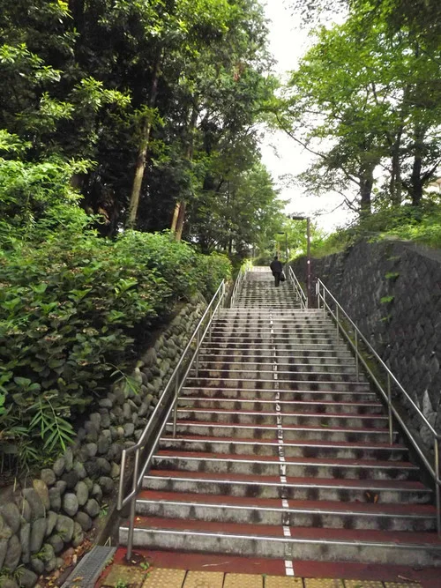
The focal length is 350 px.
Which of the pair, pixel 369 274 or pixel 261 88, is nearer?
pixel 369 274

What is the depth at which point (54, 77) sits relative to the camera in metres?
6.88

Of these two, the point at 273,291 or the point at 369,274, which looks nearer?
the point at 369,274

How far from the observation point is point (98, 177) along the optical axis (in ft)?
33.1

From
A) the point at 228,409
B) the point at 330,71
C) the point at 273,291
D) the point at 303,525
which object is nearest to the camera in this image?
the point at 303,525

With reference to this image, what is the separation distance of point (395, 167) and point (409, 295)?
745 cm

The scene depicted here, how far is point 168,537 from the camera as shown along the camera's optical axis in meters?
3.09

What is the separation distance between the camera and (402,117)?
9820 mm

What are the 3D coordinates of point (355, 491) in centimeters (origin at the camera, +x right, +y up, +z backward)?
(135, -198, -355)

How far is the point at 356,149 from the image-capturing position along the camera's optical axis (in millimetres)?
11211

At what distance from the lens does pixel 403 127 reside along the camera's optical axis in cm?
1041

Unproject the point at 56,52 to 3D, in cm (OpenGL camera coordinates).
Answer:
(-364, 535, -784)

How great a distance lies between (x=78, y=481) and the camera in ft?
10.3

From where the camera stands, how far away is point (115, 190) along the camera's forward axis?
34.6ft

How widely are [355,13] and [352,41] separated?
4.81 metres

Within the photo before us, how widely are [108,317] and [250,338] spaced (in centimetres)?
435

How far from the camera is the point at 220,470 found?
3918mm

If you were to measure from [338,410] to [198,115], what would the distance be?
38.6ft

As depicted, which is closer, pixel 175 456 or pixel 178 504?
pixel 178 504

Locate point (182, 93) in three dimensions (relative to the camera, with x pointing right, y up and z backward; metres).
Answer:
(-1.15, 6.01, -10.59)

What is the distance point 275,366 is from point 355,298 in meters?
3.37

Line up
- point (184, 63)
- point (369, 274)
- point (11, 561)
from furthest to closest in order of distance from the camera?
point (184, 63), point (369, 274), point (11, 561)

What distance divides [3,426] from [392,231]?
26.1ft
